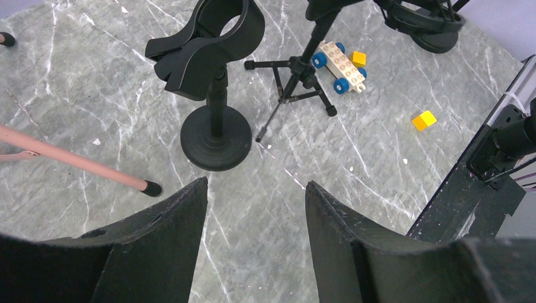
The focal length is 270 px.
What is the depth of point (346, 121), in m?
0.487
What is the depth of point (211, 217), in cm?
39.4
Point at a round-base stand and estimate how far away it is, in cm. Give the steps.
Pixel: (217, 154)
Edge pixels: (180, 136), (251, 140)
Size in the image = √((251 − 180)² + (140 − 136)²) = 71 px
Real size ≈ 10.8 cm
Depth = focal length × real size ÷ size in the image = 270 × 10.8 ÷ 71 = 41.1 cm
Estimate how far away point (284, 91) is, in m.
0.445
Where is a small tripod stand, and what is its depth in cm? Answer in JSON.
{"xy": [298, 63], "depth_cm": 39.4}
